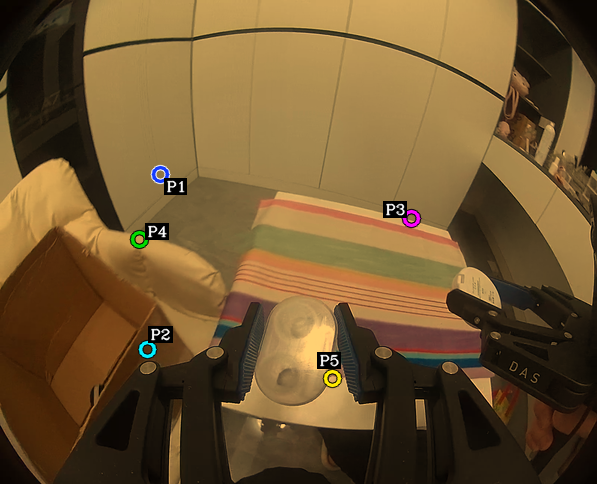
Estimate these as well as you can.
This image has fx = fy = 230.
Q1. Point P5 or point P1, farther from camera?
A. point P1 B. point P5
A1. A

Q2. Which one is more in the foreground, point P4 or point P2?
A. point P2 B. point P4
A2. A

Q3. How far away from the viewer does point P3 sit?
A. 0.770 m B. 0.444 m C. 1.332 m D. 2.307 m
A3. C

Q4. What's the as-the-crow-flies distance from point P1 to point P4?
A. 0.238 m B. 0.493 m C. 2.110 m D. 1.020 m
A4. D

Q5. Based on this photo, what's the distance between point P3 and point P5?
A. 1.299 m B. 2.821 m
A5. A

